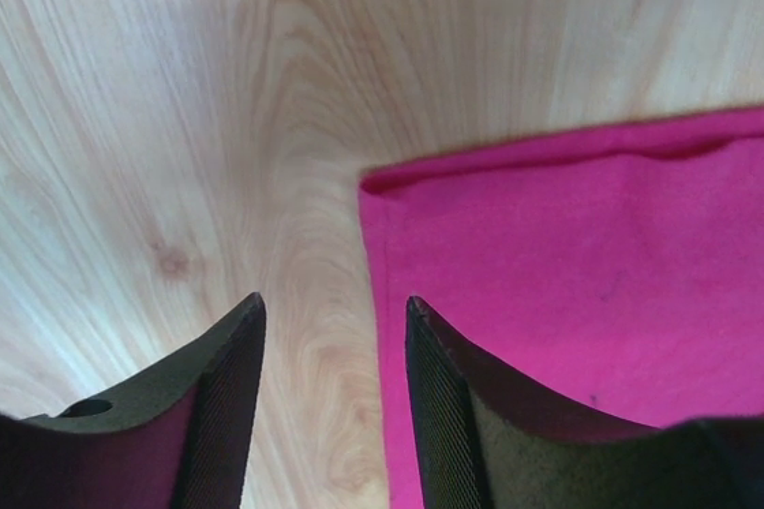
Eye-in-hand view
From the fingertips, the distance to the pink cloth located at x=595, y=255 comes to 3.9 inches.
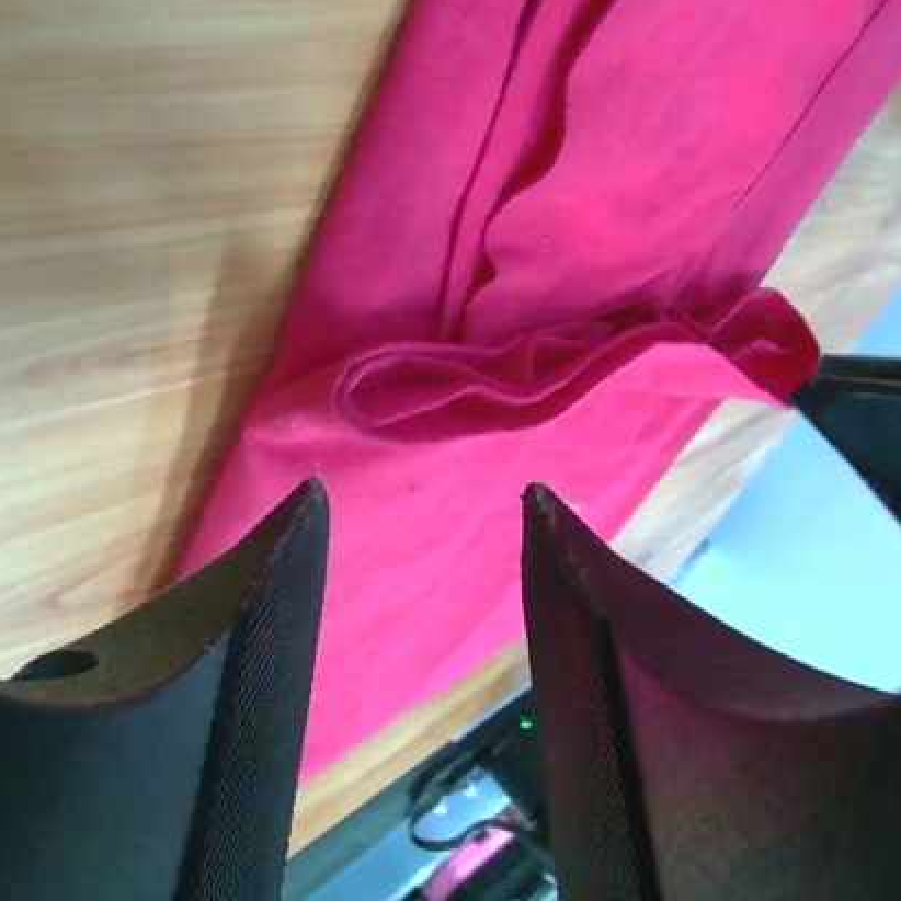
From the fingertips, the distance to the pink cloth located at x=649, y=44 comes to 4.3 inches.
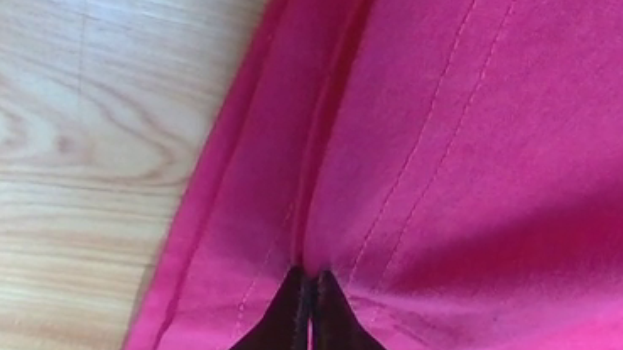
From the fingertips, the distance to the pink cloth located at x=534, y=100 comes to 2.5 inches.
